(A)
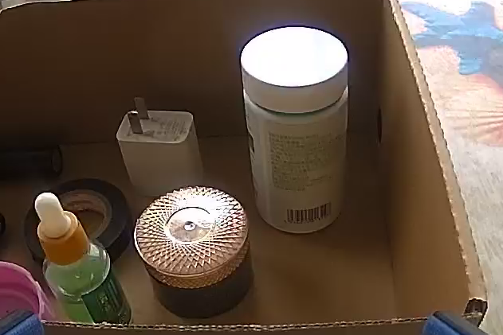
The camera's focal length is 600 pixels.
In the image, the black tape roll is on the left.
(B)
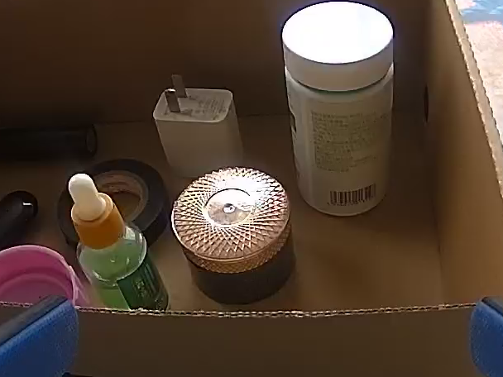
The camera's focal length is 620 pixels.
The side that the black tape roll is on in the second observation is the left.
